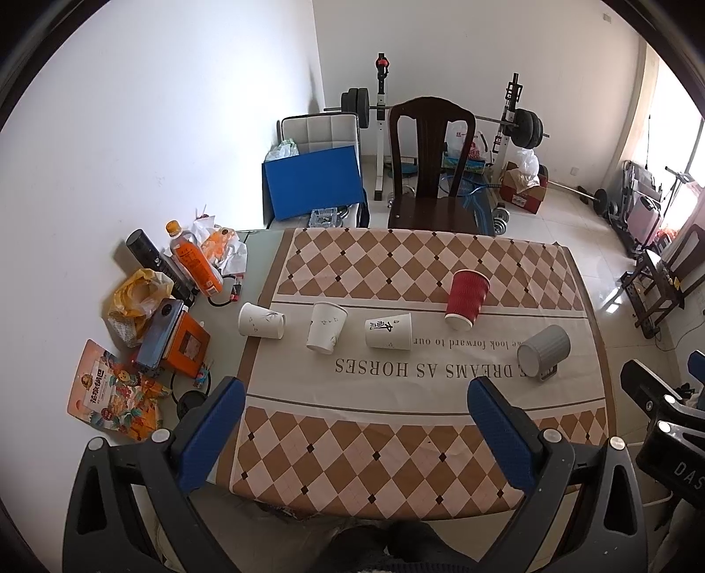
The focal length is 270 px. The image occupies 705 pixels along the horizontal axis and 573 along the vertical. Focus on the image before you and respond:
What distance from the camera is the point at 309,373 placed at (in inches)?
19.80

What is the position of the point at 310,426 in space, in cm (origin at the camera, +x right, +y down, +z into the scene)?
(-7.7, 22.9, 44.4)

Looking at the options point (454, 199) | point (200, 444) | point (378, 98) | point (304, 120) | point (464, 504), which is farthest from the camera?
point (378, 98)

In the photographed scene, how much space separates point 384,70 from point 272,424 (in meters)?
2.00

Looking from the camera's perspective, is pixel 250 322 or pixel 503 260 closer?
pixel 250 322

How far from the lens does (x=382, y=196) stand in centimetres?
189.2

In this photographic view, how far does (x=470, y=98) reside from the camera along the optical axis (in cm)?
152.7

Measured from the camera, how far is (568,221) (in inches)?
68.27

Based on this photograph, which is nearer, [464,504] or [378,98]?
[464,504]

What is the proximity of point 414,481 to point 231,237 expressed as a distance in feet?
2.37

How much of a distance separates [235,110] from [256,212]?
0.45 meters

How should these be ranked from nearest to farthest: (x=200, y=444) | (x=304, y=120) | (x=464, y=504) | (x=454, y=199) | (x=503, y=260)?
(x=200, y=444)
(x=464, y=504)
(x=503, y=260)
(x=304, y=120)
(x=454, y=199)

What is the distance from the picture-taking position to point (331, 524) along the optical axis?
21.14 inches

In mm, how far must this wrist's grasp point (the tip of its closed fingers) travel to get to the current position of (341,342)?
409

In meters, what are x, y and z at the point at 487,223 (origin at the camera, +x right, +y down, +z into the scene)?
(0.858, -0.487, 1.545)

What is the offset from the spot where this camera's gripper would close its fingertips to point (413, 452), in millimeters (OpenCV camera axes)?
(103, 230, 277)

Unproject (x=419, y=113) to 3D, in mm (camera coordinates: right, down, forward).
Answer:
(291, -822, 973)

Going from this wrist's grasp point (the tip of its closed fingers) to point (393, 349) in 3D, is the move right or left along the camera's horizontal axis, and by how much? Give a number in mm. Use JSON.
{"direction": "right", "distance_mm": 77}

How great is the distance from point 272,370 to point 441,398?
0.33 meters

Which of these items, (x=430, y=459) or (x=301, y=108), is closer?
(x=430, y=459)

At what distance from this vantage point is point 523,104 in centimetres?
145.5

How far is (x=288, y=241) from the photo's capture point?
2.314ft

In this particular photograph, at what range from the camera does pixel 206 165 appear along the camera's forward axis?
67.1 centimetres

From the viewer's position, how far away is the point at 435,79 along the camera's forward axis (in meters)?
1.46

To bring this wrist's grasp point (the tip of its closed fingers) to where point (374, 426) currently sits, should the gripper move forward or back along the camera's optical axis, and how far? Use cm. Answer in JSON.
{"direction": "forward", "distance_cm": 30.9}

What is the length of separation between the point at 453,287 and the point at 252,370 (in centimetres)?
44.4

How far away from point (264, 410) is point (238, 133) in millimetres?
922
